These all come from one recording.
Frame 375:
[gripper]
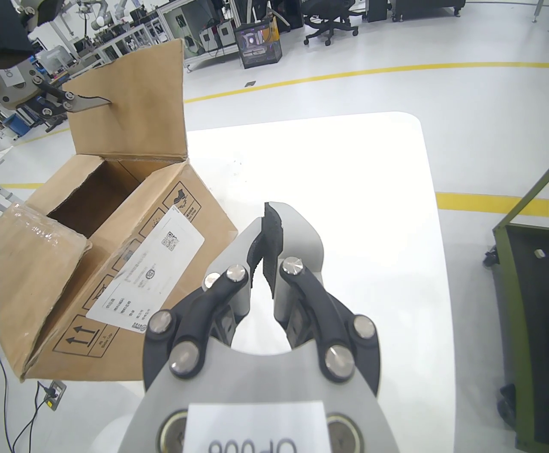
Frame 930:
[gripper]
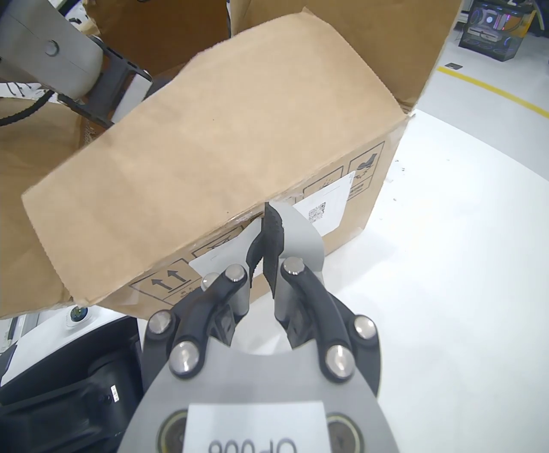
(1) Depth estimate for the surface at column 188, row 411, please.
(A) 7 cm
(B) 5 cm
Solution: B
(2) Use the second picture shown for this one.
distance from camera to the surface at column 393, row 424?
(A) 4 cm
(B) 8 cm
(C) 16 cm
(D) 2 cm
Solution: C
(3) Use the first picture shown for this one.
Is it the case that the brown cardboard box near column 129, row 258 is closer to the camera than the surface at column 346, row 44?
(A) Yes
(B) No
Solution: A
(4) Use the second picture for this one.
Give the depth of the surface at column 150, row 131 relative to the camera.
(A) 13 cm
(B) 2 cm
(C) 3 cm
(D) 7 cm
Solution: A
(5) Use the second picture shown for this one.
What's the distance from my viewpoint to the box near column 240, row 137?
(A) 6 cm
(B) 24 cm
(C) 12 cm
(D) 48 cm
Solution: C
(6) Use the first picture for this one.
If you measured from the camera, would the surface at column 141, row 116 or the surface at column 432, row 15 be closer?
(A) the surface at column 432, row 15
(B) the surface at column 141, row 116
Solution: B
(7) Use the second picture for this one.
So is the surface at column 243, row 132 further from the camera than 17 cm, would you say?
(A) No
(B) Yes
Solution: A
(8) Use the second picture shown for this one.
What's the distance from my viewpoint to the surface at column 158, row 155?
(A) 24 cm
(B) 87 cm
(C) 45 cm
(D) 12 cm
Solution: D
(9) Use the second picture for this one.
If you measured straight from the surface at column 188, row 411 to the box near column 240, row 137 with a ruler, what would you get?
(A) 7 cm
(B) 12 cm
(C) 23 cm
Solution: B
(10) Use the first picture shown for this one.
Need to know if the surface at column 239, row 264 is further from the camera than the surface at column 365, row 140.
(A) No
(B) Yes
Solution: A
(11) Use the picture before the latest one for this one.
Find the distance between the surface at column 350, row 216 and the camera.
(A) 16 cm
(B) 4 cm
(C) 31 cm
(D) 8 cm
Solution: C
